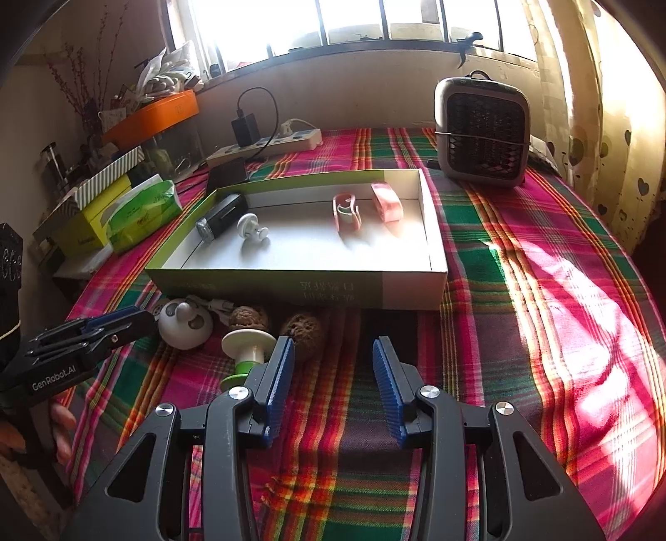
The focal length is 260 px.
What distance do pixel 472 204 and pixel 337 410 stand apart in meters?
0.242

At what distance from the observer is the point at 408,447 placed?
2.57 inches

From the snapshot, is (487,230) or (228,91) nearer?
(487,230)

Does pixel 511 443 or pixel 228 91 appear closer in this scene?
pixel 511 443

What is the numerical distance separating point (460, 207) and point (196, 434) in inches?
11.08

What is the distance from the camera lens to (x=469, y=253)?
0.189 m

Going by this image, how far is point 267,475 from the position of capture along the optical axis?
10.3cm

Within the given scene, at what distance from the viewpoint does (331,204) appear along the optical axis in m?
0.268

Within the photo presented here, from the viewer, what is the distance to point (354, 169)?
33.6cm

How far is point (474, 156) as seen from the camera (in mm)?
239

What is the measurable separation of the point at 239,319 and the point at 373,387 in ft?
0.289

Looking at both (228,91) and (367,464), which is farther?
(228,91)

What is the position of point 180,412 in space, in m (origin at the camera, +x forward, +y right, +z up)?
(0.069, -0.052, -0.046)

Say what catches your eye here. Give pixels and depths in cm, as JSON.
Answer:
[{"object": "walnut", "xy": [303, 330], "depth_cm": 13.8}, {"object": "spool", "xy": [246, 345], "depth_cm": 13.6}, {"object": "small heater", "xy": [483, 133], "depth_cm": 21.6}]

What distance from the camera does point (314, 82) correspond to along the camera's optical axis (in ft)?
1.539

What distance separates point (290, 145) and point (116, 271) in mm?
370

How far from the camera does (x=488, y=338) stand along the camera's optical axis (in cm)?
13.7

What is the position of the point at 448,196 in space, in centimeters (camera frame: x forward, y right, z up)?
(25.5, 13.1, 9.3)
